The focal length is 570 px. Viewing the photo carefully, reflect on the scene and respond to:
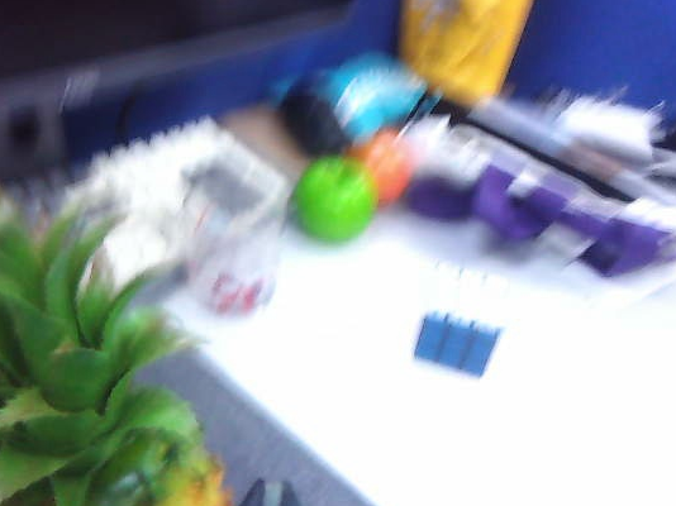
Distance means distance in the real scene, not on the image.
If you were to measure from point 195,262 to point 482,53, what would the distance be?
1.593ft

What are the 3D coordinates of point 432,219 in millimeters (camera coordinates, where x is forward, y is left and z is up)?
(613, -100, 36)

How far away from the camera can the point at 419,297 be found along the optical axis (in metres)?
0.514

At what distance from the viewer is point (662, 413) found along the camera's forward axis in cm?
44.4

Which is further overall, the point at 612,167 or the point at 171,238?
the point at 612,167

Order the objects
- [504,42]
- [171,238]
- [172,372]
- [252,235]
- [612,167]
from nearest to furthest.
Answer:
[172,372]
[252,235]
[171,238]
[612,167]
[504,42]

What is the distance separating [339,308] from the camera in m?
0.490

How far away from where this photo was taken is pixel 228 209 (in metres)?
0.514

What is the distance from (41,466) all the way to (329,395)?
25.9cm

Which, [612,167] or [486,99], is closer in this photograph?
[612,167]

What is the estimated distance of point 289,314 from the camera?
1.560ft

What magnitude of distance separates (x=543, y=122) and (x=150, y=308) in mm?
514

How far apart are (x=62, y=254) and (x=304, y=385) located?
0.264 meters

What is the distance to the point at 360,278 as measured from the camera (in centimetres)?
52.3

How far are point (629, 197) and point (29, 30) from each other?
552mm

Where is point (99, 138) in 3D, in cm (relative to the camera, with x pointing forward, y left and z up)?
(55.1, 22.9, 11.0)

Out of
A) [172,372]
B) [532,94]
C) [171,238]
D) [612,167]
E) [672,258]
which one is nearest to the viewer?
[172,372]

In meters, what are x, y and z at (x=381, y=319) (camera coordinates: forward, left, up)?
(0.485, -0.037, -0.056)

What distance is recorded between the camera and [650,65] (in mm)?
723

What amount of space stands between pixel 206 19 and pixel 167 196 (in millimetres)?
152

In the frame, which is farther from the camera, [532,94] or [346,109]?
[532,94]

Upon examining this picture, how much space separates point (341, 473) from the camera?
14.49 inches

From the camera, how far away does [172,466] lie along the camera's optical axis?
21.9 cm
